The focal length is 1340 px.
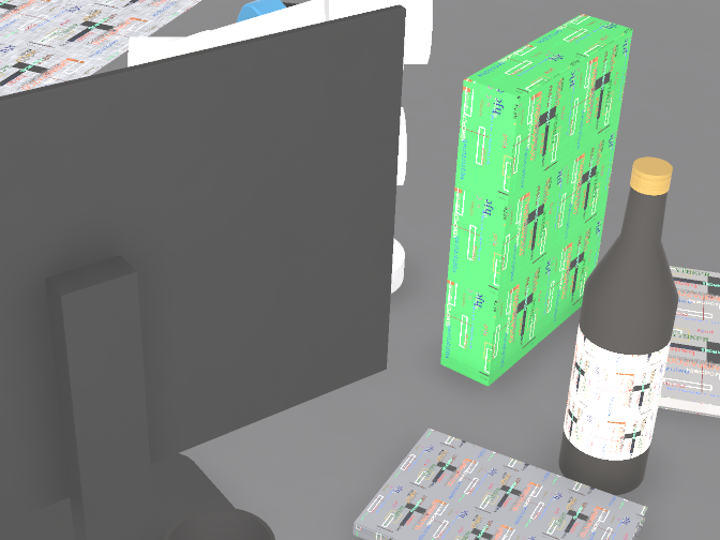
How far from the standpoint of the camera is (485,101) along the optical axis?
1.13 metres

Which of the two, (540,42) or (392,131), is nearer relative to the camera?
(392,131)

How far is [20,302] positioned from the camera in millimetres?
895

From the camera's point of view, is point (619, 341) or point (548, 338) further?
point (548, 338)

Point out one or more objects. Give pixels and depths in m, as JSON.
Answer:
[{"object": "box", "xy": [530, 192], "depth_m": 1.189}, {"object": "bottle", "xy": [623, 345], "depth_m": 1.060}, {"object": "book", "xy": [489, 499], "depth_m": 1.118}]

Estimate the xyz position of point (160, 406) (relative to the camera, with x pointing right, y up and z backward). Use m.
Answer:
(-0.151, -0.103, -1.013)

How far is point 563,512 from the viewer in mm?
1107

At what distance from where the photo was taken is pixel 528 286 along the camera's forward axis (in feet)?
4.13

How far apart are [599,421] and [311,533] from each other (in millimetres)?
256

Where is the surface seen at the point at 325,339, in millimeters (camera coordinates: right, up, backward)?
(-28, -56, -1085)

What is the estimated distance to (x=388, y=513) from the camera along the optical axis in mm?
1100

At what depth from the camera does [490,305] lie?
1.22 m

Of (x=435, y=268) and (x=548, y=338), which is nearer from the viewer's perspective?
(x=548, y=338)

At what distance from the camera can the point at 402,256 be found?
1.40m

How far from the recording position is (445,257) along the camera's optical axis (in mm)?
1462

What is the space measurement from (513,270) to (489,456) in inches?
6.87

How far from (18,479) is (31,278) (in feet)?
0.54

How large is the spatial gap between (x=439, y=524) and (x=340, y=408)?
7.25 inches
